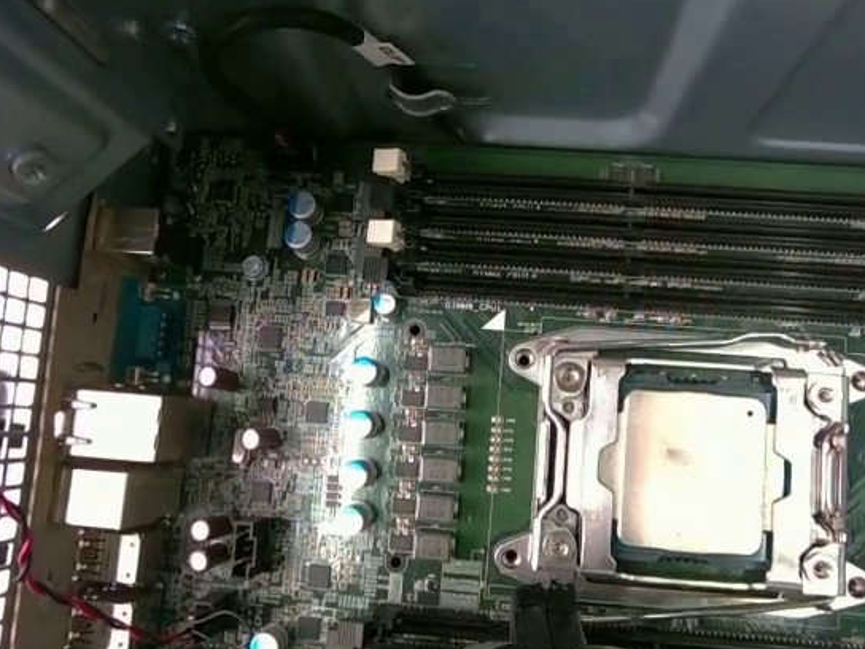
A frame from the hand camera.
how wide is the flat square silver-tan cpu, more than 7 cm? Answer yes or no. no
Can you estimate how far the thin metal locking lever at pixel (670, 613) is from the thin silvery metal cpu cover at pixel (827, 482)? The segment joining the thin silvery metal cpu cover and the thin metal locking lever has a length of 5.5 cm.
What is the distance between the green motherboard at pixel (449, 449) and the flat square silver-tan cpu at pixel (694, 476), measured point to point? The straight-line distance between the green motherboard and the flat square silver-tan cpu is 6.7 cm.
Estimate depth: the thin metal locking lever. The range from the camera to the thin metal locking lever is 17.1 cm.
